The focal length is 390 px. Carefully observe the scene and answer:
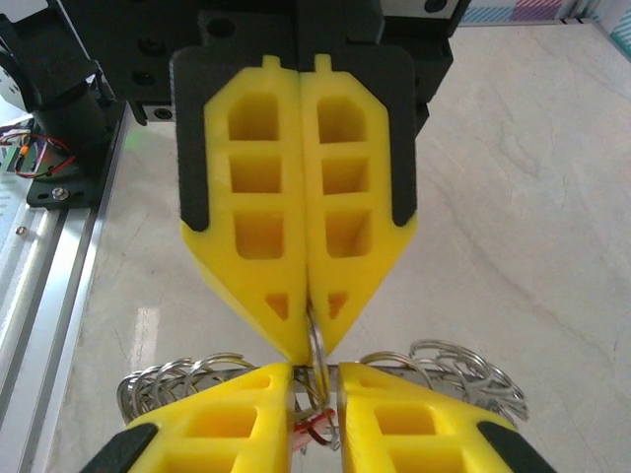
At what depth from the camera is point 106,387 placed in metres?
0.29

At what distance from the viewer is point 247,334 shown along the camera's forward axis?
1.056ft

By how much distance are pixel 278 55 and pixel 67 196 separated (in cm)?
38.6

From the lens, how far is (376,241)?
0.272 feet

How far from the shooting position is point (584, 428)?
0.29 meters

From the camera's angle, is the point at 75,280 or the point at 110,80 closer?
the point at 110,80

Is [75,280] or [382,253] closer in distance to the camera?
[382,253]

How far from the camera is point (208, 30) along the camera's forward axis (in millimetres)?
86

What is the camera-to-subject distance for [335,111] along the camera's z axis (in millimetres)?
85

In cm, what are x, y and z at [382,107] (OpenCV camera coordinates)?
(1.5, -2.8, 8.4)

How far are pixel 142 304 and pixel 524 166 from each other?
0.43 meters

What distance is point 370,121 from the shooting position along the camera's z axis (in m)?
0.08

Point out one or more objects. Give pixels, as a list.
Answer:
- keyring [315, 343]

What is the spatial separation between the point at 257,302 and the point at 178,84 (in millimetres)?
47

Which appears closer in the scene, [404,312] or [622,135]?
[404,312]

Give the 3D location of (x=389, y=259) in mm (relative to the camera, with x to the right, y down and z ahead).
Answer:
(17, 5, 83)

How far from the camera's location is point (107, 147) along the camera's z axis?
0.43 metres

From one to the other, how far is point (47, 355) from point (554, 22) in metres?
0.84
